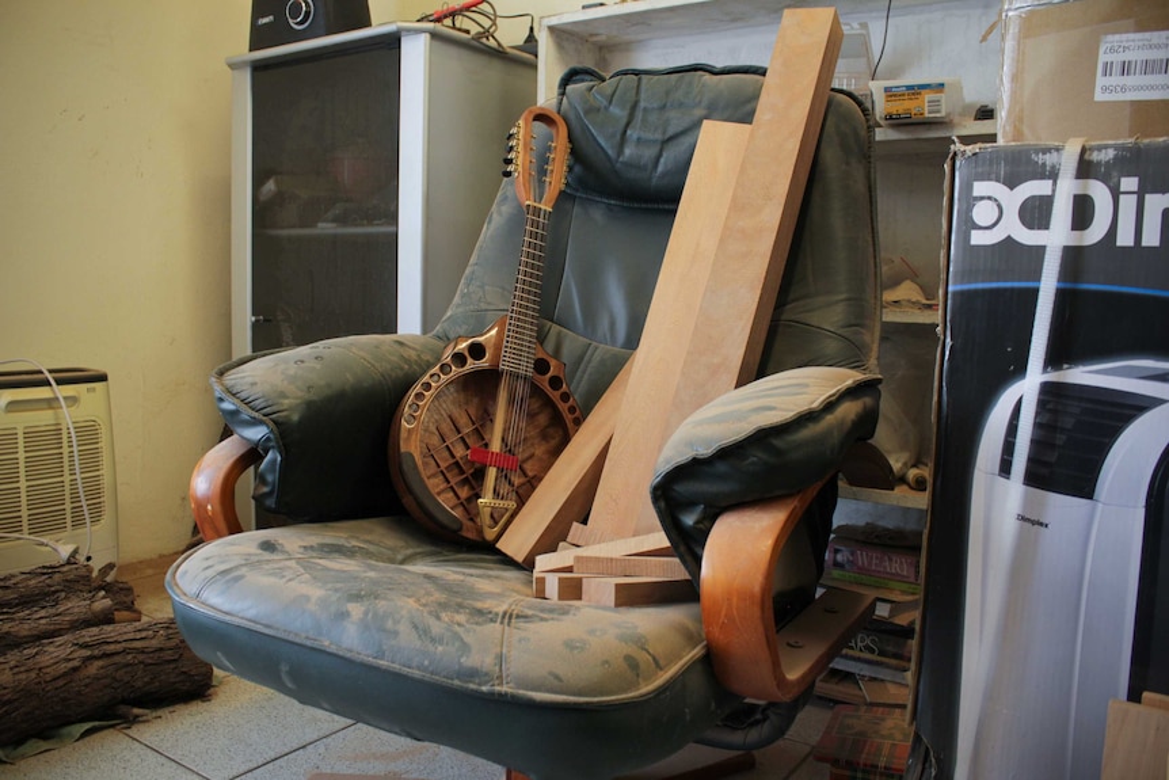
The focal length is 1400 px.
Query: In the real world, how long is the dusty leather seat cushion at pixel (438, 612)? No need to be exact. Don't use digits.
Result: Forty-nine centimetres
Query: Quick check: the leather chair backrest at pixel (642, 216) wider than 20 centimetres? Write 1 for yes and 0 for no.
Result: 1
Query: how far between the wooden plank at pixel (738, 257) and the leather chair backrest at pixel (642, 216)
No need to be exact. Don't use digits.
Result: Twenty-seven centimetres
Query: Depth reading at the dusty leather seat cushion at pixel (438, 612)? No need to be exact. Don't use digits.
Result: One hundred twenty-nine centimetres
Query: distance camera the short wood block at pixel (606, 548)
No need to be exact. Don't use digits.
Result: One hundred forty-eight centimetres
